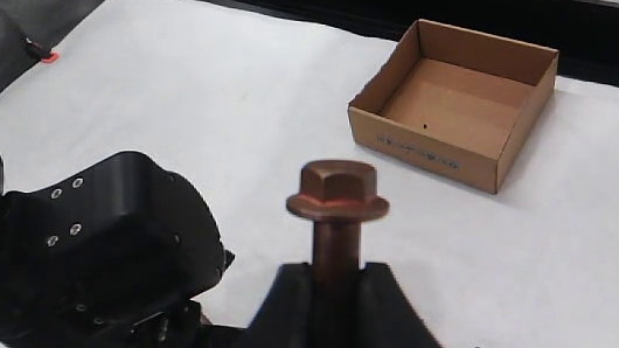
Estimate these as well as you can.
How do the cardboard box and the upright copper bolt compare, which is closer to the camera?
The upright copper bolt.
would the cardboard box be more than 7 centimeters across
Yep.
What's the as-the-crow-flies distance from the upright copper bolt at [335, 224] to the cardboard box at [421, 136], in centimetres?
40.9 centimeters.
